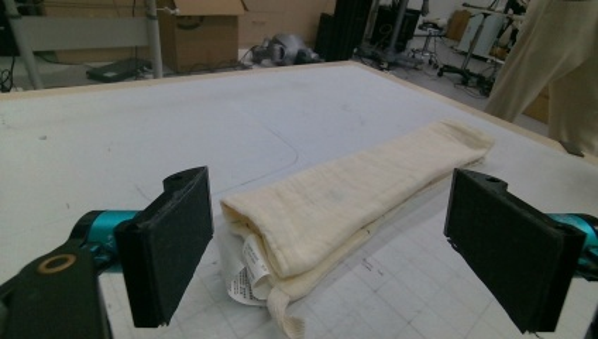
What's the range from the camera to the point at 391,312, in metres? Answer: 0.172 metres
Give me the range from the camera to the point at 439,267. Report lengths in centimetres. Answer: 20.6 centimetres
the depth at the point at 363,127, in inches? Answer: 14.7 inches
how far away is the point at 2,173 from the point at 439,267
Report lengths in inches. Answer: 12.4 inches
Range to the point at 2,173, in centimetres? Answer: 22.0 centimetres
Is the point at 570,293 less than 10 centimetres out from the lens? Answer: No
